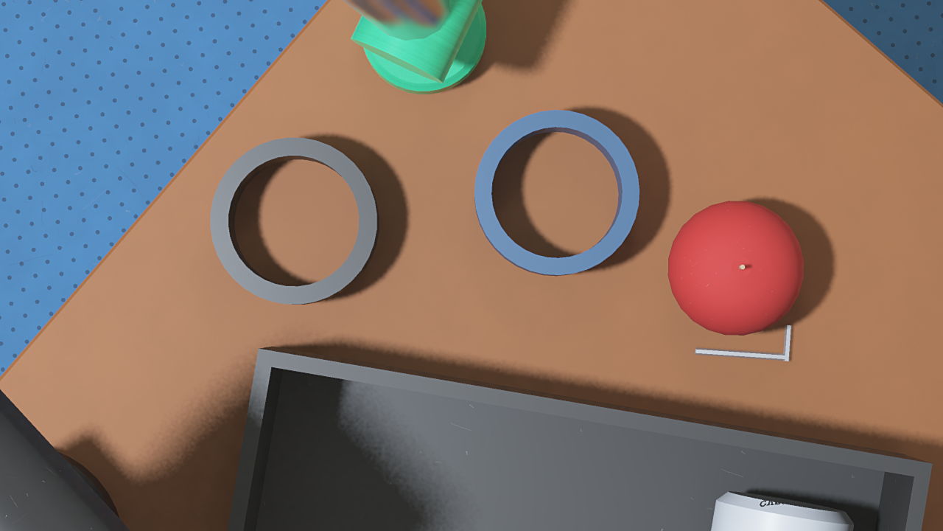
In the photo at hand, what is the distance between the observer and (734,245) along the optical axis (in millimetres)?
1750

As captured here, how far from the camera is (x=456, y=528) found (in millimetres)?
1815

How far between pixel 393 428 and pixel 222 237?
0.512 ft

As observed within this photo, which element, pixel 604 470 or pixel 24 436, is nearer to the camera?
pixel 24 436

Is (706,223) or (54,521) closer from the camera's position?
(54,521)

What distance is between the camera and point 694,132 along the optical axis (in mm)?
1822

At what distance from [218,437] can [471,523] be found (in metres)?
0.159

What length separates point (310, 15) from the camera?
8.588ft

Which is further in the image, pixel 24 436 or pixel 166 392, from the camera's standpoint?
pixel 166 392

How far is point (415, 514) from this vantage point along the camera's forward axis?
181.6cm

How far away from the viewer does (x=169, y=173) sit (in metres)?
2.616

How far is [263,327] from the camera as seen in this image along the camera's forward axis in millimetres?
1820

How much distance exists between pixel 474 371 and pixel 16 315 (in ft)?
2.903

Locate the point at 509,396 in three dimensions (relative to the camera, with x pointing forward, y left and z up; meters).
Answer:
(1.700, -0.021, -0.073)

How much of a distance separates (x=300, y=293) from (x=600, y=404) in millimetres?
185

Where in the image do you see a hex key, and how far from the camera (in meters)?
(751,353), 1.816 meters

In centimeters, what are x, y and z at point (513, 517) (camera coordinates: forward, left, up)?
(181.6, -2.5, -14.9)

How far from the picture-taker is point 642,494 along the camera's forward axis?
1816mm
